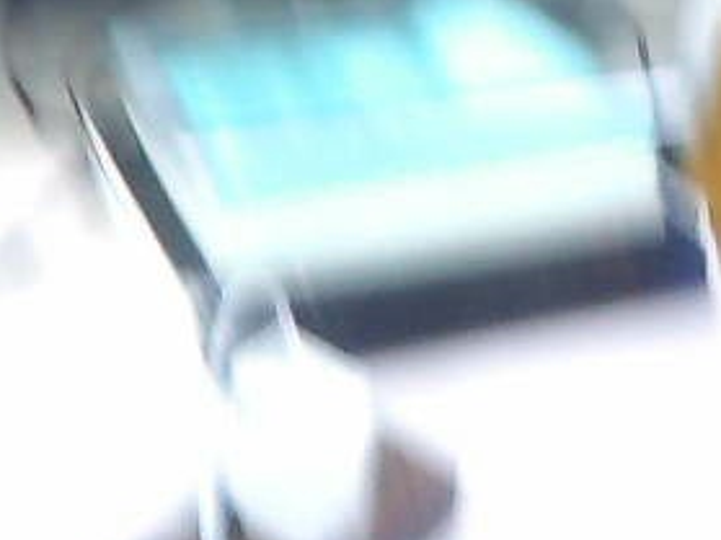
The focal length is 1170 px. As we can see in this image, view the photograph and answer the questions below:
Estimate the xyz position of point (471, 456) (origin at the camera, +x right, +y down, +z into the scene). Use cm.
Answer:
(4.9, 8.3, 54.8)

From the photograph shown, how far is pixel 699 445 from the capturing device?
56.9 cm

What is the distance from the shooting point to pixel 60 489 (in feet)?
1.657

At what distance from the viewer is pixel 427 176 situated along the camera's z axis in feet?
1.915

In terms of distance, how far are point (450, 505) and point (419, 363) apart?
0.354 ft

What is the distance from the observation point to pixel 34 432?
1.746 ft

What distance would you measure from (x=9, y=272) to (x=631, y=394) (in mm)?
328

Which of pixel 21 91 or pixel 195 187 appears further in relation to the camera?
pixel 21 91

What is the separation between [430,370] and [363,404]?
0.557 ft

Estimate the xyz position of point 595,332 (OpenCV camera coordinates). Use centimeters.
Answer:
(12.0, 3.1, 63.2)

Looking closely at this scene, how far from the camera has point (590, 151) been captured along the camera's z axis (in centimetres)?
61.8

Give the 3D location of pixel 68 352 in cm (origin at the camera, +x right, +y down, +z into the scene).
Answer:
(-14.6, 4.2, 58.2)

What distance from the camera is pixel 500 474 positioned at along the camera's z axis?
540 mm

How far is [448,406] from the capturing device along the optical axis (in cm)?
57.3

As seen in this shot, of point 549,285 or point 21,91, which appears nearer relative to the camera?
point 549,285

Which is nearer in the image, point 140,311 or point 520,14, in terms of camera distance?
point 140,311

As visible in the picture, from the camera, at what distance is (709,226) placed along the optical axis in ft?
2.369

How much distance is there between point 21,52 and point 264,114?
214 mm

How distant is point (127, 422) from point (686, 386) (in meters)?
0.272

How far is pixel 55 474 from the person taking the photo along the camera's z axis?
0.512 meters

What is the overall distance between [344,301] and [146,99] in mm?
148
